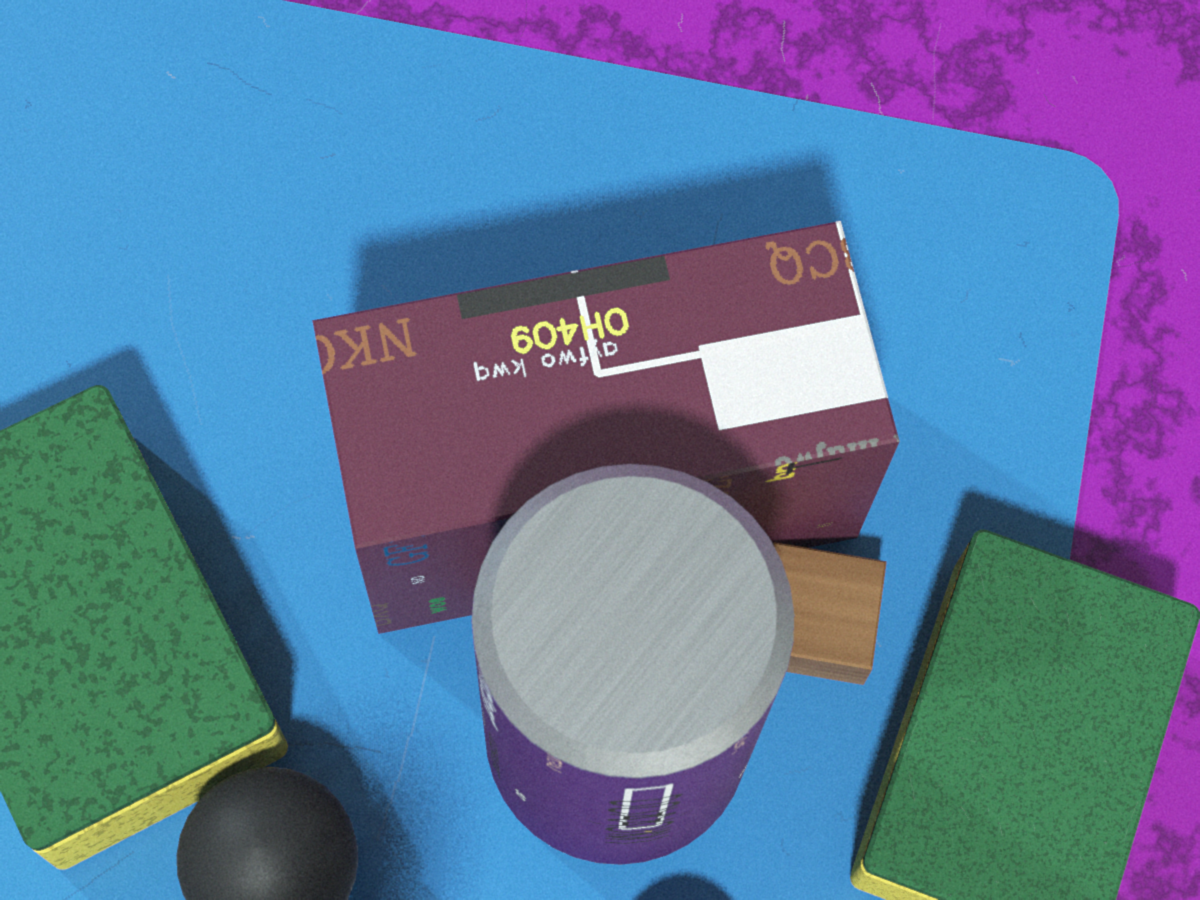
Next, the distance between the box located at (600, 388) and the spot at pixel (111, 839).

~165 mm.

How far back from the lens is the box located at (600, 388)?

~535 mm.

How far from the camera would you say the sponge located at (1027, 733) is?

~560 mm.

distance the sponge located at (1027, 733) and the block located at (833, 612)

~57 mm.

Distance from the spot at pixel (34, 135) to the spot at pixel (454, 60)?

~117 mm.

How far is the spot at pixel (248, 415) from the spot at pixel (410, 287)?

~56 mm.

Report the depth value at the spot at pixel (454, 60).

~649 mm.

